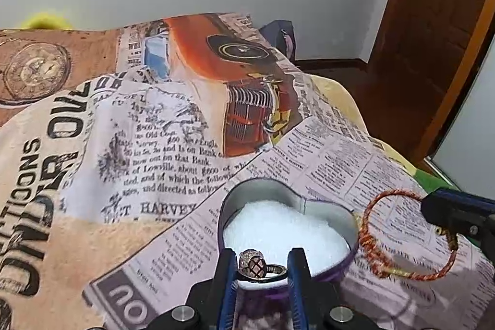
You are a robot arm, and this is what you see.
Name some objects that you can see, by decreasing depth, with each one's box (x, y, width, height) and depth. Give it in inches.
1. purple heart-shaped box: [217, 178, 142, 121], 8.4 in
2. white granular material: [223, 200, 127, 77], 8.3 in
3. silver ring: [238, 265, 49, 18], 5.7 in

